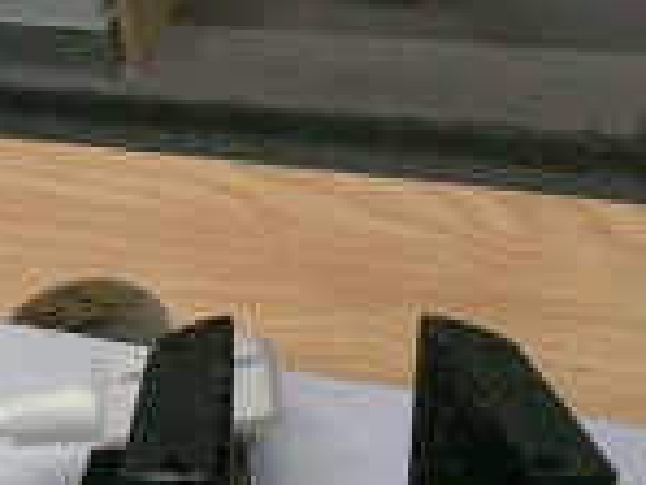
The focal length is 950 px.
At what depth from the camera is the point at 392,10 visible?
1634mm

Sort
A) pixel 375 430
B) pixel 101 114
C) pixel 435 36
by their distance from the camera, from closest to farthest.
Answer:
1. pixel 375 430
2. pixel 101 114
3. pixel 435 36

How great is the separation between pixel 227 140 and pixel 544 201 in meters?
1.117

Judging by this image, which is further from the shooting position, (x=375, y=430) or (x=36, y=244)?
(x=36, y=244)

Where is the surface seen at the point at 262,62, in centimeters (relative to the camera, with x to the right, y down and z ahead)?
(-10.0, -28.4, 153.5)

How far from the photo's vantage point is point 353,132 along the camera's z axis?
1.388m

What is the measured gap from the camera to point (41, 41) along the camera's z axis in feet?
4.949

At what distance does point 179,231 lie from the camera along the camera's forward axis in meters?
0.293

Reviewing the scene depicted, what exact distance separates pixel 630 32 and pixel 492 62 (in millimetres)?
229

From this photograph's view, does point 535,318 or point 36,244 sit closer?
point 535,318

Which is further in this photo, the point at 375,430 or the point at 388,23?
the point at 388,23

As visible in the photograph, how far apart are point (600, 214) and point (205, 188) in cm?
12.2

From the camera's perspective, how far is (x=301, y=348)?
257mm

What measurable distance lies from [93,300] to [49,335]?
0.040 meters

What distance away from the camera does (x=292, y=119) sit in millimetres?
1419

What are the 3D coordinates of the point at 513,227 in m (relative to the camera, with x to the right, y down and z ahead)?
(0.056, -0.004, 0.289)

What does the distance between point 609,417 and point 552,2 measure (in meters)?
1.483

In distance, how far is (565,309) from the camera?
263 mm

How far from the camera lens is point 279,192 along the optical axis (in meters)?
0.305

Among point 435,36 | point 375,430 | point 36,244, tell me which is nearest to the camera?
point 375,430

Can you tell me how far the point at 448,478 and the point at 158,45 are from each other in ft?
5.124

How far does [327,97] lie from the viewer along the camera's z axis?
1453mm

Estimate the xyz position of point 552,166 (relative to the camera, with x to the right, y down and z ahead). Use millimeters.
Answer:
(305, -99, 1309)
